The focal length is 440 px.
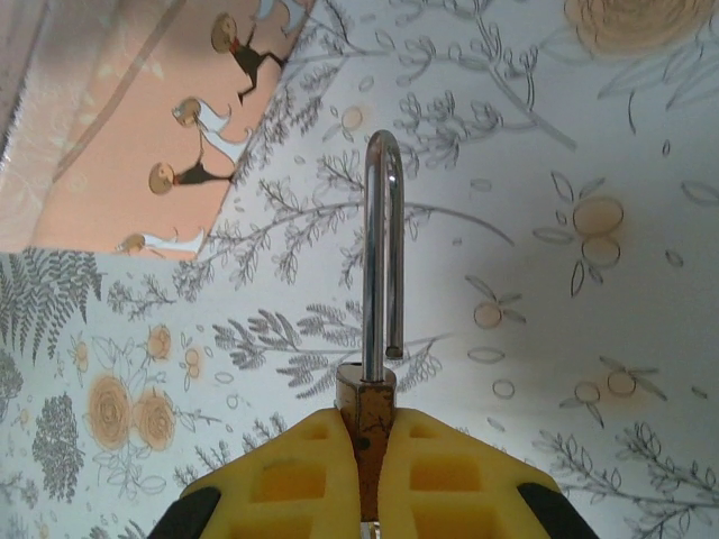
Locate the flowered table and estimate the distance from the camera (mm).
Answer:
[584, 359], 123 mm

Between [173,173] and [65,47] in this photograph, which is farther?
[173,173]

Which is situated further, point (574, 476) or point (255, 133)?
point (255, 133)

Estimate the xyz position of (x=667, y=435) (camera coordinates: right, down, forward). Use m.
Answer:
(0.079, 0.043, 0.112)

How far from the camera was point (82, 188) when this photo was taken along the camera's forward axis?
5.87 inches

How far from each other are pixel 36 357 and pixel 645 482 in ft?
1.091

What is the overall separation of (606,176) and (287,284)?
119mm

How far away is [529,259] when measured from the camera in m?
0.132

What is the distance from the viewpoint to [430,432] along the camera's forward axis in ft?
0.261

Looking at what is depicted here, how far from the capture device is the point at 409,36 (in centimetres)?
15.8

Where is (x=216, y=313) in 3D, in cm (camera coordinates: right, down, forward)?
(-6.7, 2.0, 19.9)

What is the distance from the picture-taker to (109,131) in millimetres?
146

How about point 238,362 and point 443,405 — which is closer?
point 443,405

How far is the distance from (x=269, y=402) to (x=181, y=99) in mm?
122

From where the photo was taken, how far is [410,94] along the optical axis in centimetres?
15.6

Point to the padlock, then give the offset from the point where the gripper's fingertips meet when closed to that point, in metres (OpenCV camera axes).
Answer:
(370, 387), offset (0.000, -0.012, -0.008)

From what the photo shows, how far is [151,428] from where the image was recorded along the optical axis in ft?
0.715

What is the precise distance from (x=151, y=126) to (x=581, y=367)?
0.162 meters

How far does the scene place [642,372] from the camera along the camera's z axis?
116mm
